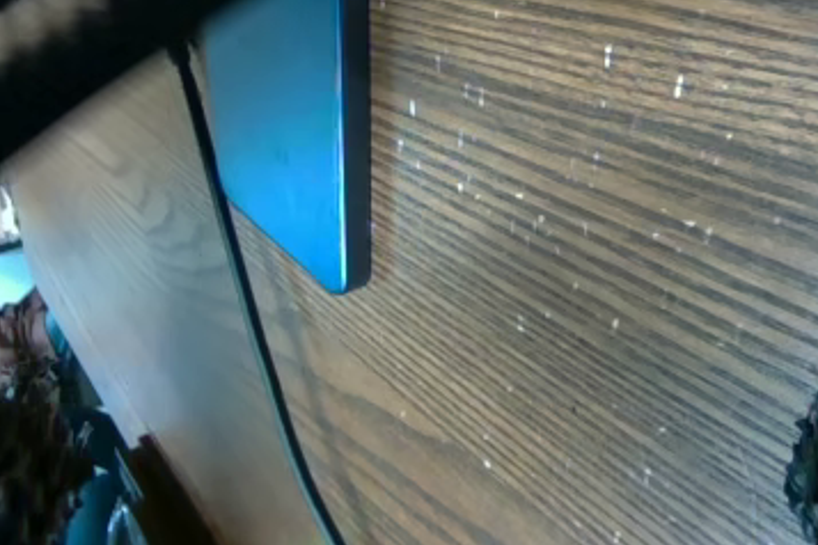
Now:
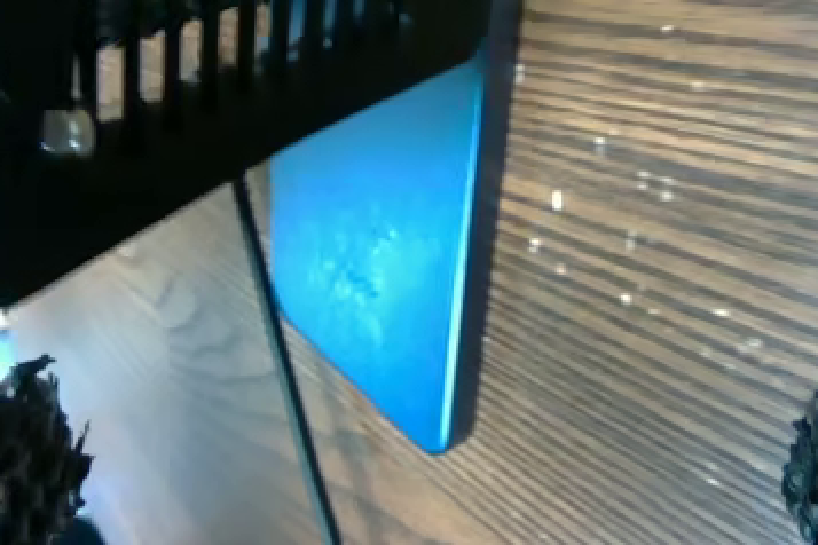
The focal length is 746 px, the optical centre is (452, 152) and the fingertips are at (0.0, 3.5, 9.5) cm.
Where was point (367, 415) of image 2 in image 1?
[294, 284]
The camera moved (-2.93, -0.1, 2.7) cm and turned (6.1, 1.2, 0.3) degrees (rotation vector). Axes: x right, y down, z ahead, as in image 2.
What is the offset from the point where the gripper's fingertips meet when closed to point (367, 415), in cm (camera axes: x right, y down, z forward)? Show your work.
In image 1: (294, 284)
Lens distortion: small
Corrected for the turn = (294, 284) rotated by (-6.1, -1.2, -0.3) degrees = (274, 370)
Disparity in x = 274 - 367 = -93 px
Pixels from centre = 274 - 452 = -178 px
Depth = (focal length * move right - pixels from centre * move ahead) / disparity = (746 * (-2.93) - (-178) * 2.7) / (-93) = (-2185.78 - (-480.6)) / (-93) = -1705.18 / (-93) = 18.3 cm
Right of the camera = (x - centre x) * depth / focal length = (367 - 452) * 18.3 / 746 = -2.1 cm
Down from the camera = (y - centre y) * depth / focal length = (415 - 152) * 18.3 / 746 = 6.5 cm
Offset = (right, down, depth) - fingertips = (-2.1, 6.5, 18.3) - (0.0, 3.5, 9.5) = (-2.1, 3.0, 8.8) cm
Between the fingers? no
